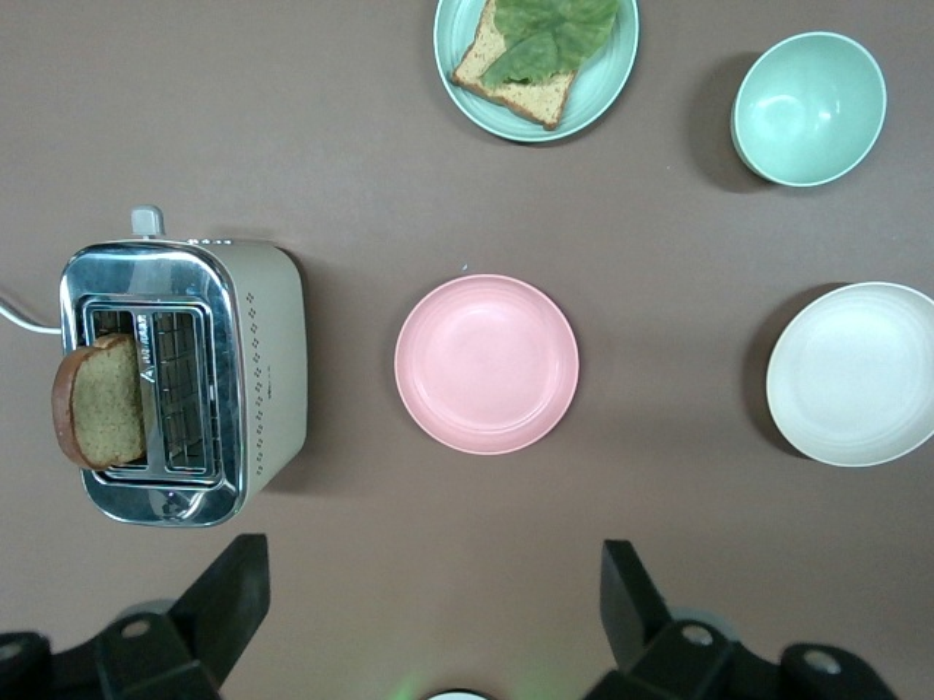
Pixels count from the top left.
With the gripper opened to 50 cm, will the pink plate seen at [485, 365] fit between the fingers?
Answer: yes
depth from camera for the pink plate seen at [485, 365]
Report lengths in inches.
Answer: ~24.8 in
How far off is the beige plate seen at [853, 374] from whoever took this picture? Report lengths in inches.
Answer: ~23.3 in
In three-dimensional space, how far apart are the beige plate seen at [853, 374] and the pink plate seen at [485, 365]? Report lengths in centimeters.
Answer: ~38.9 cm
